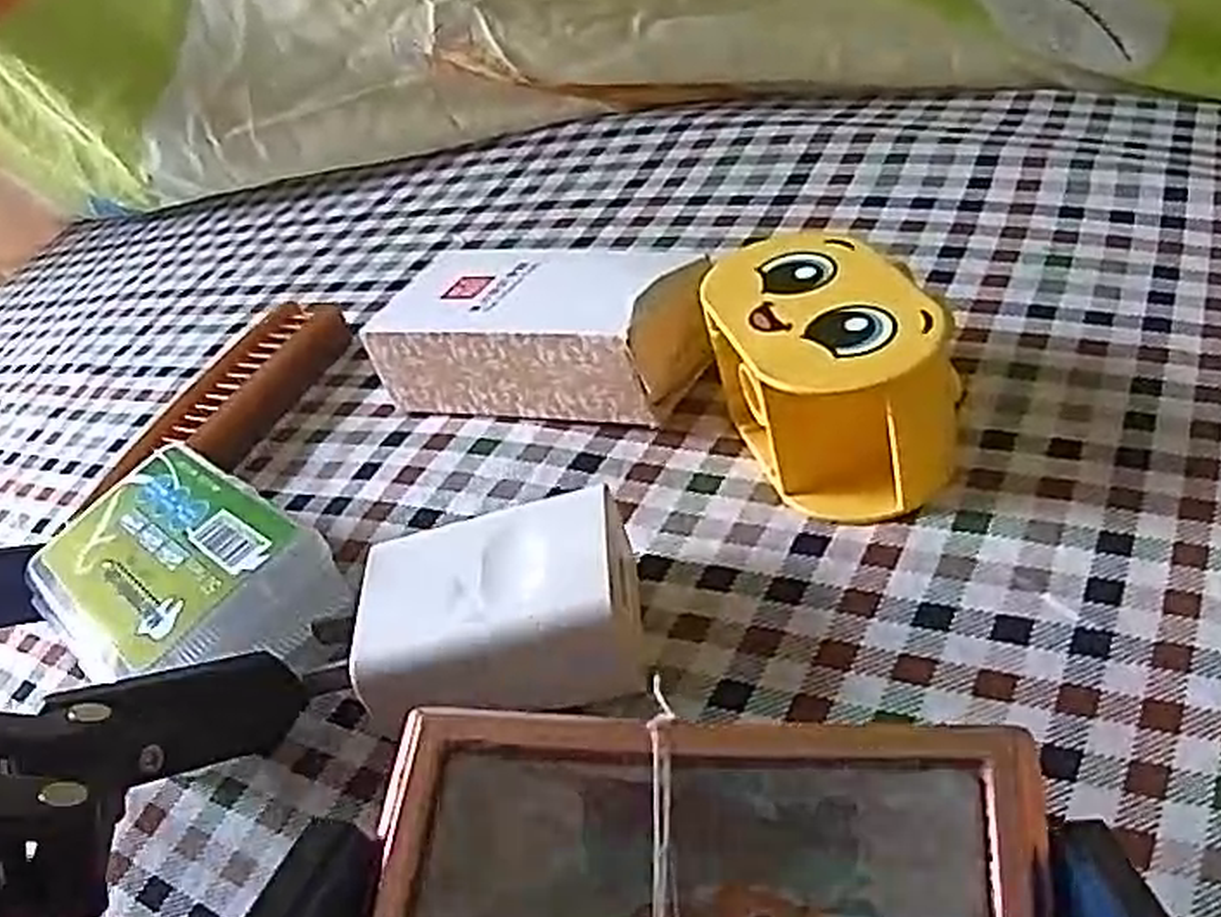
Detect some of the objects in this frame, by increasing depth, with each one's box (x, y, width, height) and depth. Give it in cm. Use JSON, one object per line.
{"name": "white plastic charger", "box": [349, 486, 300, 248], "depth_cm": 17.3}
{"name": "yellow smiley toy", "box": [700, 230, 260, 293], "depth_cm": 18.5}
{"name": "white cardboard box", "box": [361, 249, 350, 178], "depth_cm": 21.6}
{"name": "brown comb", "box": [81, 301, 270, 208], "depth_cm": 27.6}

